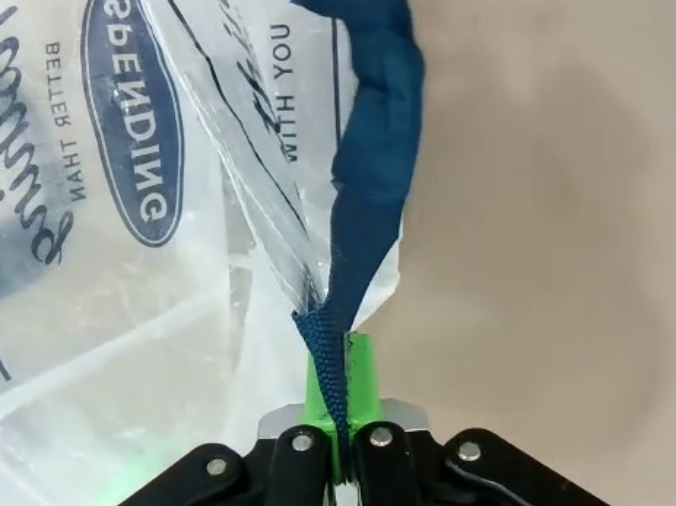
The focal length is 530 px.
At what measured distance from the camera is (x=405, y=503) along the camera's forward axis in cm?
8.3

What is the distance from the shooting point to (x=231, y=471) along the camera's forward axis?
9.6 centimetres

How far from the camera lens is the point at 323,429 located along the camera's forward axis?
113mm

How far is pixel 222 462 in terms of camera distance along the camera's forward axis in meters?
0.100

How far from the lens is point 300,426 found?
107mm

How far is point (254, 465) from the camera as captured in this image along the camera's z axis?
0.102 metres
